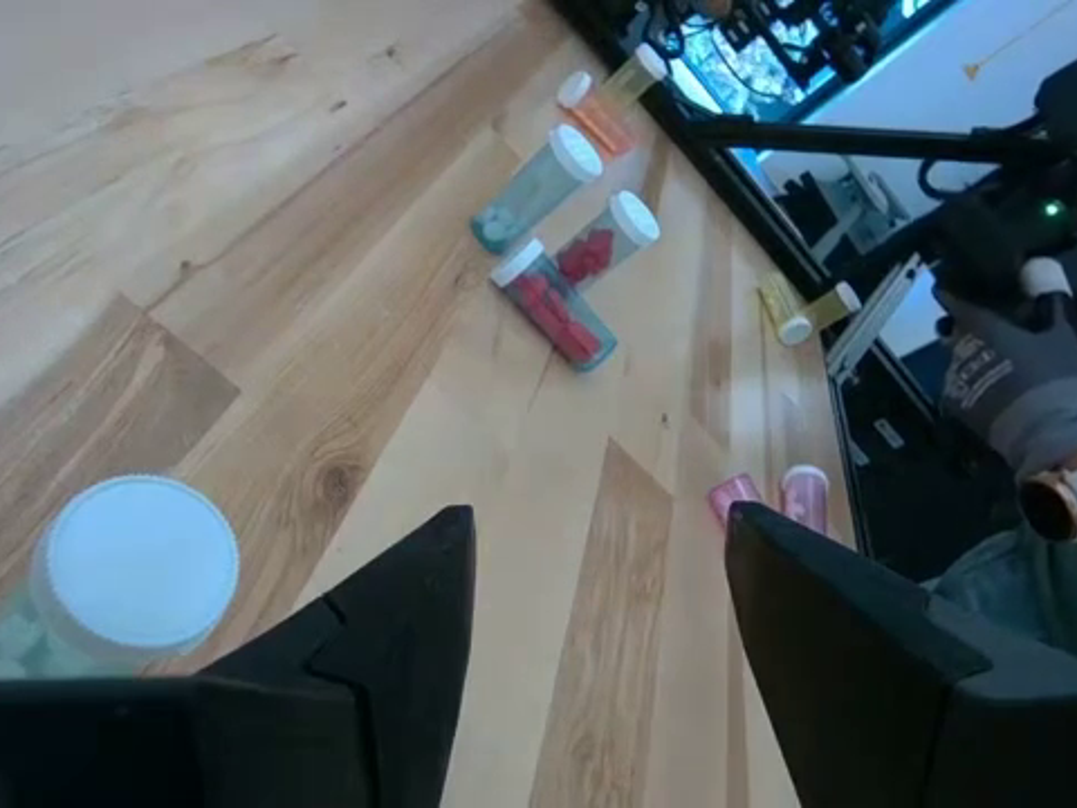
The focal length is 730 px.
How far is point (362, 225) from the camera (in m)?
0.280
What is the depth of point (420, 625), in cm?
7.3
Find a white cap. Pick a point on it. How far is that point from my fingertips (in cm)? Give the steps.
Where the fingertips would meet: at (601, 538), depth ≈ 11.0 cm
White cap: at (135, 553), depth ≈ 10.2 cm
Forward = object depth - fingertip depth = 10.2 - 11.0 = -0.8 cm
Right of the fingertips ≈ -6.7 cm
Down from the fingertips ≈ 0.1 cm
Distance = √(forward² + right² + down²) = √((-0.8)² + (-6.7)² + 0.1²) = 6.7 cm
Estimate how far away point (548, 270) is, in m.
0.326
